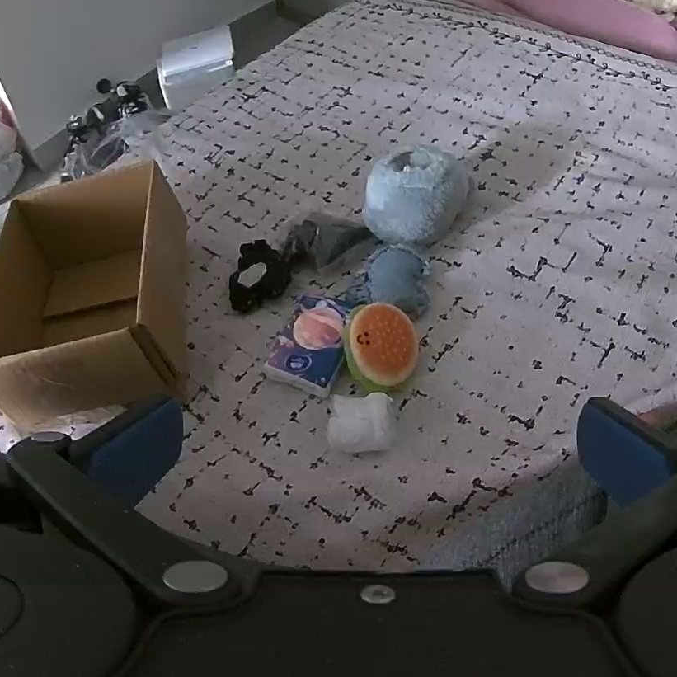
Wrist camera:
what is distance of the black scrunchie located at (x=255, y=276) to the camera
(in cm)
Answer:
51.4
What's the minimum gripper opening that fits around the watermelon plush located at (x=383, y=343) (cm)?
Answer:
5.1
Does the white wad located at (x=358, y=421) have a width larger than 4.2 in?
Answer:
Nope
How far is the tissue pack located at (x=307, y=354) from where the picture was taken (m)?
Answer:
0.436
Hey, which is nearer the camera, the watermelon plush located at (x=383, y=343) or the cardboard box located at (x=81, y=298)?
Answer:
watermelon plush
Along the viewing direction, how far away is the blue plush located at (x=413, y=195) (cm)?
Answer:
49.1
